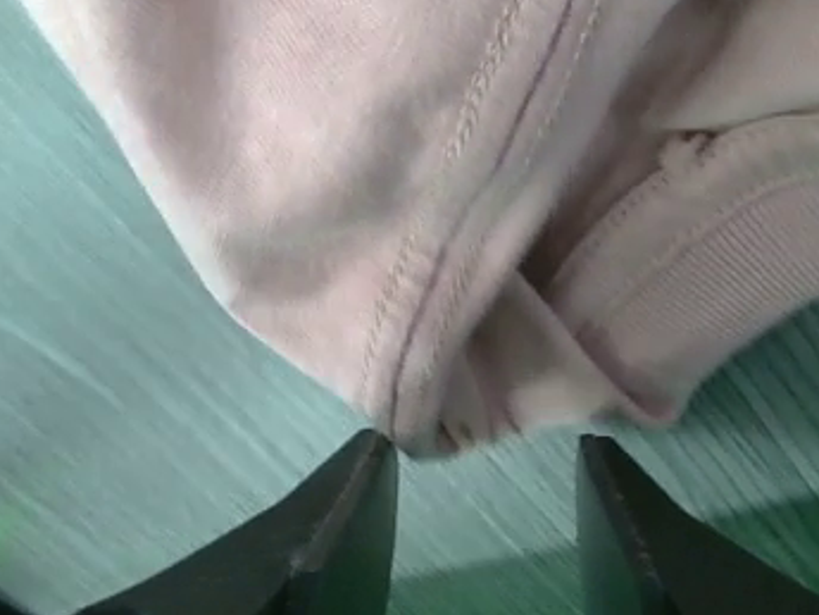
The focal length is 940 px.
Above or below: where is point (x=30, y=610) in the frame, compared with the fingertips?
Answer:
below
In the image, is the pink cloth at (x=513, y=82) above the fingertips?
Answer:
yes
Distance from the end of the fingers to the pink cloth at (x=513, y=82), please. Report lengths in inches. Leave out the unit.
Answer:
2.7
